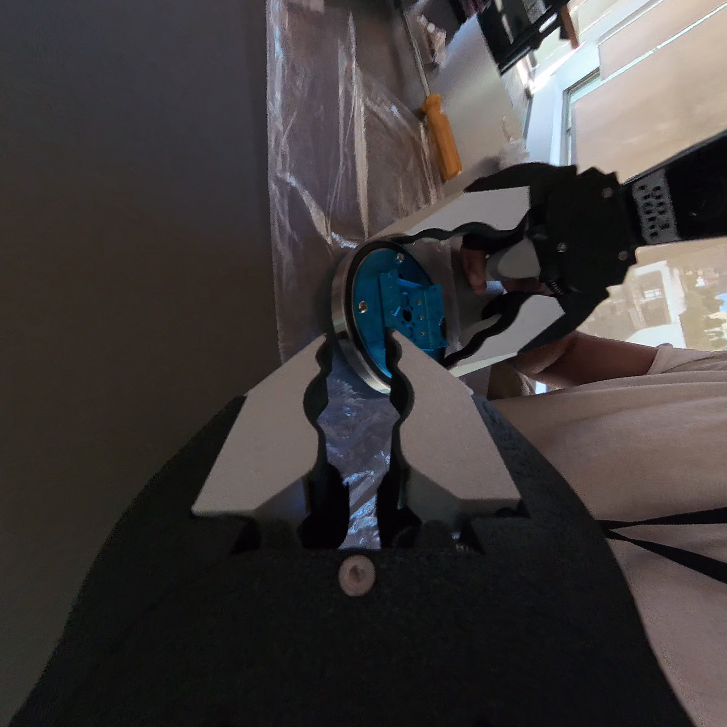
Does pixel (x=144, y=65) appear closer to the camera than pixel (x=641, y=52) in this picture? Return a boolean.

True

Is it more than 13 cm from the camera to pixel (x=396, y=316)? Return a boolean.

True

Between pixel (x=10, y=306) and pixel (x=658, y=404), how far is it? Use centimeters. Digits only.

49.7

